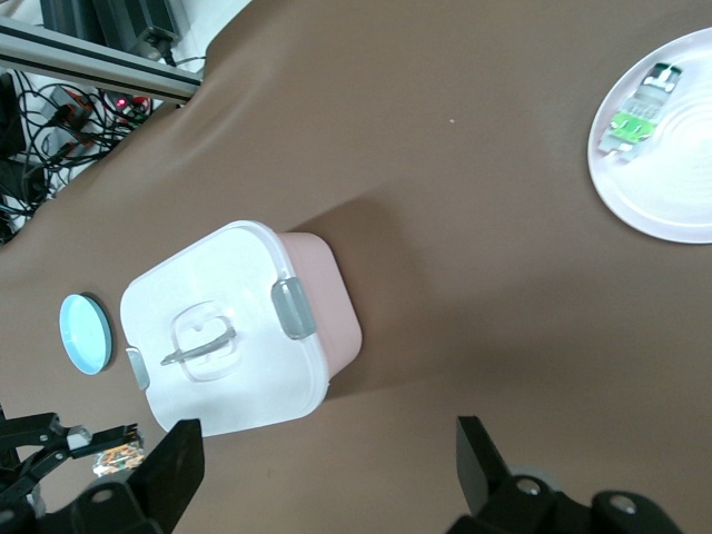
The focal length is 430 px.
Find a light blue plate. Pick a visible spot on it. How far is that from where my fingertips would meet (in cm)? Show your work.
Where the fingertips would meet: pixel (330, 425), depth ≈ 16.4 cm
Light blue plate: pixel (85, 330), depth ≈ 96.5 cm
Ahead = object depth − fingertip depth = 96.5 − 16.4 = 80.1 cm
Right of the fingertips ≈ -60.8 cm
Down from the fingertips ≈ 8.1 cm
Total distance = √(ahead² + right² + down²) = √(80.1² + (-60.8)² + 8.1²) = 100.9 cm
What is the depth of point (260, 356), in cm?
49.7
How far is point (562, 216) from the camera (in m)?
0.458
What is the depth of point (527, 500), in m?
0.099
